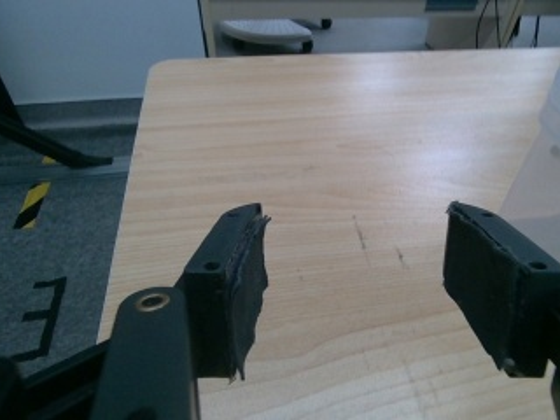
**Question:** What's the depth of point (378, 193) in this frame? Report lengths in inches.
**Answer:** about 10.7 in

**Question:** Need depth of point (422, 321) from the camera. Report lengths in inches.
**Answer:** about 7.8 in

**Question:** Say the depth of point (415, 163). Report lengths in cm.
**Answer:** about 29.9 cm

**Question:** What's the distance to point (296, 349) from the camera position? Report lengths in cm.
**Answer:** about 19.1 cm

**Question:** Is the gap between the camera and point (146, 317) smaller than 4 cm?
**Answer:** no

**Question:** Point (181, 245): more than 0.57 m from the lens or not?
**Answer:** no

